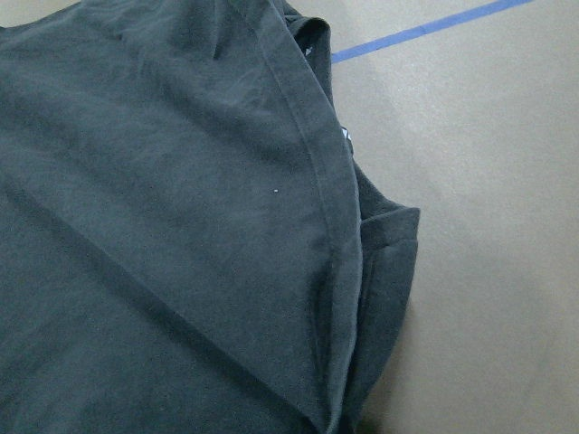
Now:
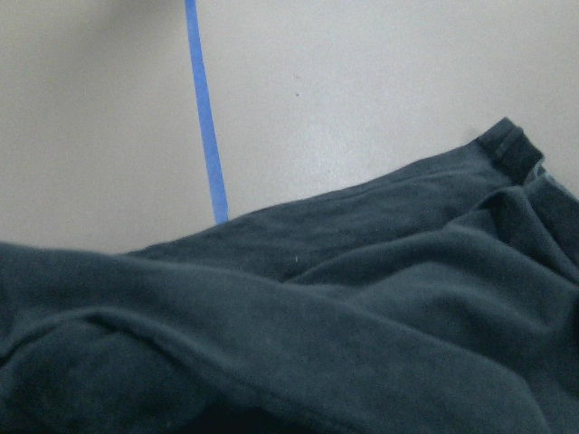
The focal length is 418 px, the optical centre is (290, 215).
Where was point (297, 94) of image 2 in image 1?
out of view
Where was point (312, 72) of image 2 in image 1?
out of view
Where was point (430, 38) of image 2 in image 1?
out of view
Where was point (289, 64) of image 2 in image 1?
out of view
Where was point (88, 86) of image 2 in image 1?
out of view
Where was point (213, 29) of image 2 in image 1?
out of view
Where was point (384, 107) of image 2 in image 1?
out of view
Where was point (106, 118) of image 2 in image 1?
out of view
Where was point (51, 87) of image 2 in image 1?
out of view
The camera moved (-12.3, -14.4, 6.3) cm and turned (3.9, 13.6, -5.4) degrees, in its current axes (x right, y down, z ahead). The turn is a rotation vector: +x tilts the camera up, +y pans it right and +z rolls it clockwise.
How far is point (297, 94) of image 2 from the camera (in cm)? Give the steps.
In image 1: out of view, so can't triangulate
Depth by eye: about 33.6 cm
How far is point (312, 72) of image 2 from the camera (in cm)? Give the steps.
In image 1: out of view, so can't triangulate
Depth by eye: about 35.0 cm
